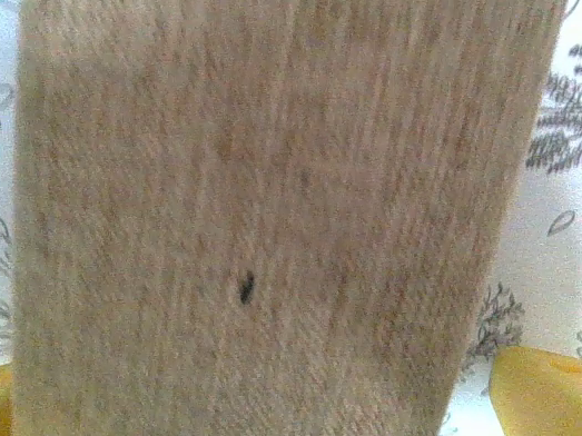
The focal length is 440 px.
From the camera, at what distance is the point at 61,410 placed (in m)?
0.068

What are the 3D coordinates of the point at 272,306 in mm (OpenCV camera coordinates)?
(-3, 13, 65)

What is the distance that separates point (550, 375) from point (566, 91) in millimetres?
51

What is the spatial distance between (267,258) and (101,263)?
0.024 meters

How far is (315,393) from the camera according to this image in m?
0.071

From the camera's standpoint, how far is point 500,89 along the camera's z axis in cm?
5.9

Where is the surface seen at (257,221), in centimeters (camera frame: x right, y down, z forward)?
(-0.5, 0.1, 6.2)

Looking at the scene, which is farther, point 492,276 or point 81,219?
point 492,276

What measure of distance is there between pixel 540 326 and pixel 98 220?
0.293 feet

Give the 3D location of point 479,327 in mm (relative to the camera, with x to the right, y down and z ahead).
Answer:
(40, 23, 93)

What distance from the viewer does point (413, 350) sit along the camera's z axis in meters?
0.069

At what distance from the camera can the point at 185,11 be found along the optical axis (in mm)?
53

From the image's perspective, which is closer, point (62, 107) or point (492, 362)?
point (62, 107)

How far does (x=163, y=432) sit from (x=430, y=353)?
0.148 ft

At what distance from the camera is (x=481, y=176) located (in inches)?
2.44

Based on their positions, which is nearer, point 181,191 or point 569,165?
point 181,191

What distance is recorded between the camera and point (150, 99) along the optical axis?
56 millimetres

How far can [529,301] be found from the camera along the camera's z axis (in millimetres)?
92

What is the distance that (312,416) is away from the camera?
0.072 m

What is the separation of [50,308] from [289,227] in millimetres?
37
